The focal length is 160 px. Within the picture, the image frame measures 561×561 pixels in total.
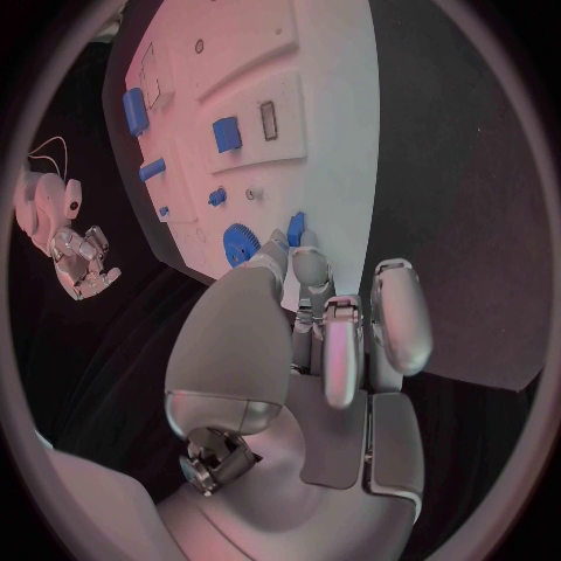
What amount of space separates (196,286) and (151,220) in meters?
0.466

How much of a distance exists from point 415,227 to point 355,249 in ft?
0.181

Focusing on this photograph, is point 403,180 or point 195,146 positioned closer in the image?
point 403,180

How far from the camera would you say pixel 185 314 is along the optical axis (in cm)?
68.5

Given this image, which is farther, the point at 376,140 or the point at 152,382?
the point at 152,382

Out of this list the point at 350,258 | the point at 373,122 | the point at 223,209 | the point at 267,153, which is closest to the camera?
the point at 373,122

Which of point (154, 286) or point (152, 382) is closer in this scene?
point (152, 382)

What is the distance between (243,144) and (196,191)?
11.6 cm

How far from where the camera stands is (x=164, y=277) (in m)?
1.032

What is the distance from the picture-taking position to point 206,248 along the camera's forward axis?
0.904 ft

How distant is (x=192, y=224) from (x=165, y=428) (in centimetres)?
54.7

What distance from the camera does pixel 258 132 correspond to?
0.108 m

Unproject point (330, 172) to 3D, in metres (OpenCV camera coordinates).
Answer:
(0.036, -0.066, 0.109)

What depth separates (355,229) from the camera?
0.412 ft

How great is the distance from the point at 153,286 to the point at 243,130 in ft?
4.230

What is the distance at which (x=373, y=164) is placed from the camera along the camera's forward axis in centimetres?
8.9

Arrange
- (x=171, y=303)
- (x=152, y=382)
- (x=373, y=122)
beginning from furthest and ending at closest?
(x=171, y=303) → (x=152, y=382) → (x=373, y=122)

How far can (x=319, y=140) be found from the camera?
0.098 m

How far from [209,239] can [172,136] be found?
0.144 m

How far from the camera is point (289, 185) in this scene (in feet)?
0.434

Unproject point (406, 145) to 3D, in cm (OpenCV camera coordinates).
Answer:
(8.1, -7.1, 7.2)

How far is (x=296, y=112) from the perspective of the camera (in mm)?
89

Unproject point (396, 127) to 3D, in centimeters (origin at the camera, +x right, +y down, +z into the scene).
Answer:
(7.3, -7.8, 6.9)
